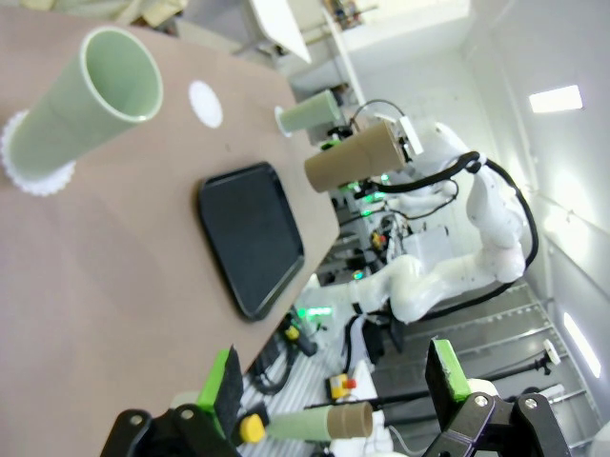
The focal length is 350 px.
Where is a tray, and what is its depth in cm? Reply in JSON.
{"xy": [251, 238], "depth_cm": 65.2}
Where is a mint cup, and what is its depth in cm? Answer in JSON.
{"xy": [91, 100], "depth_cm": 19.5}
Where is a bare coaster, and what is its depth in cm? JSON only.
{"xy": [205, 103], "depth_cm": 61.7}
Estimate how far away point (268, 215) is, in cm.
74.1
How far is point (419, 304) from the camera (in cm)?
95.7
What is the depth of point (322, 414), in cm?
72.6
